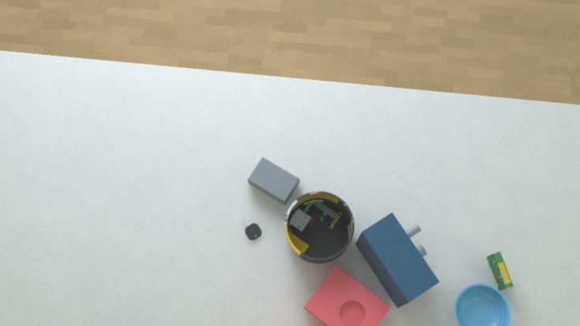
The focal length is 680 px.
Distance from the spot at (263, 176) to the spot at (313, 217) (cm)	10 centimetres
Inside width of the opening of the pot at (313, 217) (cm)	10 centimetres
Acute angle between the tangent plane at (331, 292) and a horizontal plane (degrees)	0°
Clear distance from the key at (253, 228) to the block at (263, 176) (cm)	5 centimetres
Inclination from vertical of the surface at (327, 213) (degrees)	90°
